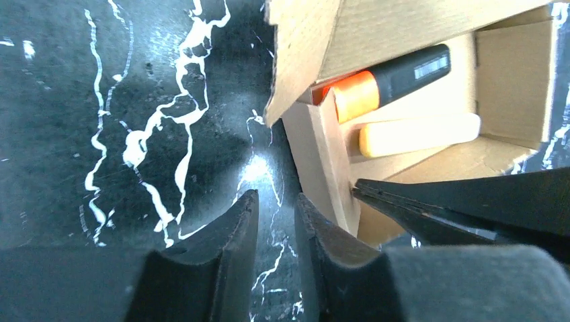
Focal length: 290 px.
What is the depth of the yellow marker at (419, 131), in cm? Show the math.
Actual size ≈ 2.4 cm
Opposite edges: (418, 118), (422, 149)
Size in pixels = √((422 - 418)² + (149 - 118)²) = 31 px
Depth = focal length × actual size / size in pixels = 290 × 2.4 / 31 = 22.5 cm
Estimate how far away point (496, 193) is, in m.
0.105
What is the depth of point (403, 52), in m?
0.149
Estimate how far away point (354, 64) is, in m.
0.137
